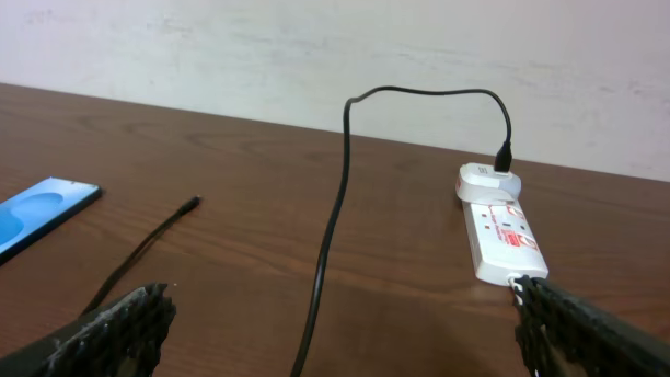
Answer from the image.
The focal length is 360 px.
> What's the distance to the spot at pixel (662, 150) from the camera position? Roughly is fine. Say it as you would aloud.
Fifty-four centimetres.
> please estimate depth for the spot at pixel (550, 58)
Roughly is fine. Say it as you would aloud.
Fifty-one centimetres.
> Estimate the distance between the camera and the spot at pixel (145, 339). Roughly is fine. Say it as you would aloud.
Nine centimetres.
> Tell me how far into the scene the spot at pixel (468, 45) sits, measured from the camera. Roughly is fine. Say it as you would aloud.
Fifty-two centimetres.
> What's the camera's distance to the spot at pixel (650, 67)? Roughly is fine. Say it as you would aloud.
Forty-nine centimetres.
